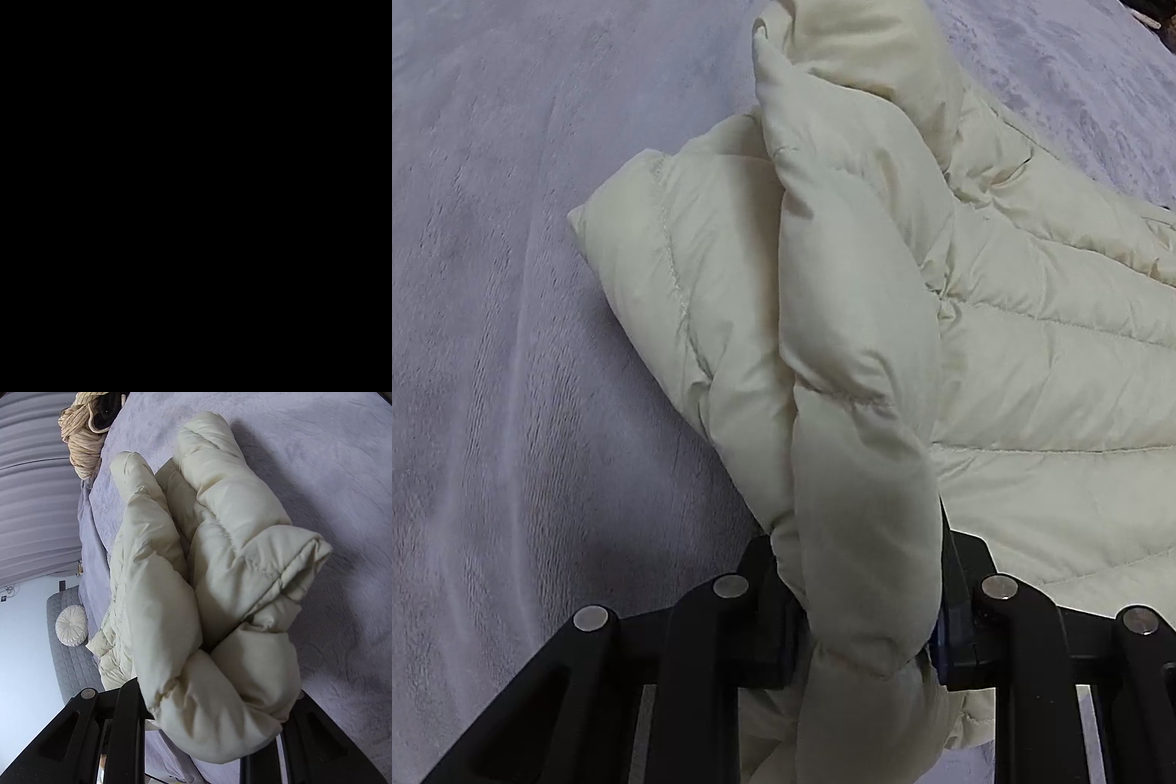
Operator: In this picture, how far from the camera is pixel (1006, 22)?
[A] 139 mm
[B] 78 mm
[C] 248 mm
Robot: [C] 248 mm
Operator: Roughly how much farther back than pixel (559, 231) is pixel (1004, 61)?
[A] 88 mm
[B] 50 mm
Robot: [A] 88 mm
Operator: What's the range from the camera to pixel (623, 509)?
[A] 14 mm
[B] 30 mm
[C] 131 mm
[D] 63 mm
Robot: [C] 131 mm
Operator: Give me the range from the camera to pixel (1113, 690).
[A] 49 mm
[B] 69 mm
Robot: [A] 49 mm
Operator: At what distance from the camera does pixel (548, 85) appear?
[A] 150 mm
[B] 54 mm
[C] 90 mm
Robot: [A] 150 mm
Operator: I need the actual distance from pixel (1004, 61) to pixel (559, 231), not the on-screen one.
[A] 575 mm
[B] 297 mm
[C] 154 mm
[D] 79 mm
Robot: [B] 297 mm
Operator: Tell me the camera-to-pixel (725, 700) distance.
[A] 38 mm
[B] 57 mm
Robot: [B] 57 mm
